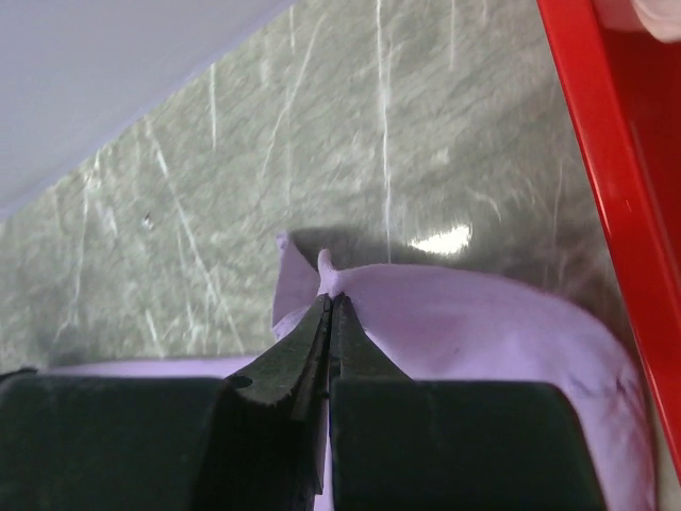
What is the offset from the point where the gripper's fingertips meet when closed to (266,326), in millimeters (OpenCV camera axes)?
(-58, 38, 173)

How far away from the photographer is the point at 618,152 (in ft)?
0.435

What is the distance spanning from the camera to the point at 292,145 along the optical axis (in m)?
0.290

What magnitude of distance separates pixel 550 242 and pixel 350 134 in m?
0.134

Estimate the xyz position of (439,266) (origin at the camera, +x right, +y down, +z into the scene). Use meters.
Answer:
(0.053, 0.008, 0.244)

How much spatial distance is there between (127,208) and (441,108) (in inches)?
12.36

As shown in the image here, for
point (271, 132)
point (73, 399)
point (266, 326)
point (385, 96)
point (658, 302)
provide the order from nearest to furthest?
point (73, 399), point (658, 302), point (385, 96), point (271, 132), point (266, 326)

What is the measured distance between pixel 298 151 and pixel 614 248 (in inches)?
8.10

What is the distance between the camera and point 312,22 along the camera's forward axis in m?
0.270

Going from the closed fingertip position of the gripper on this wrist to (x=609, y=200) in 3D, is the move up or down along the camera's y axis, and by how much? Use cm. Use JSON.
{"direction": "up", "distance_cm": 3.6}

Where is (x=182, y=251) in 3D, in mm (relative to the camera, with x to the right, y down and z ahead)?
(-145, -1, 364)

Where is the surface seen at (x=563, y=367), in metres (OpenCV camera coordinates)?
(0.105, 0.056, 0.204)

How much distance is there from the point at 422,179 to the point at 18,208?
526mm

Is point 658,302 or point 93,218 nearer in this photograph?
point 658,302

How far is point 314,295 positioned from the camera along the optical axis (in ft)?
0.953

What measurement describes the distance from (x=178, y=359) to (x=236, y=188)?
0.176 m

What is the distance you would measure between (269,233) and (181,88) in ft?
0.481

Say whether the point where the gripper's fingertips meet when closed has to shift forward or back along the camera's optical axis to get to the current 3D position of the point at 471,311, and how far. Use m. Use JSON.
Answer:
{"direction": "forward", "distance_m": 0.076}

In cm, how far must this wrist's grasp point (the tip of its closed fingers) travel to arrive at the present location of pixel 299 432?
9.1

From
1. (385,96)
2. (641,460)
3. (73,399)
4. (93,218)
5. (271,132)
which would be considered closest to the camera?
(73,399)

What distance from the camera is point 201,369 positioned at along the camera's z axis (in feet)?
1.211

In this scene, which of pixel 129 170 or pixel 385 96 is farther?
pixel 129 170

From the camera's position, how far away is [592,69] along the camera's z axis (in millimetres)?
132

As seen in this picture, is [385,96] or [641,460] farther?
[385,96]

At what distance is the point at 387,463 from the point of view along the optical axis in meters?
0.030

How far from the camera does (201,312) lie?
361mm

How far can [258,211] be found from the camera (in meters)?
0.313
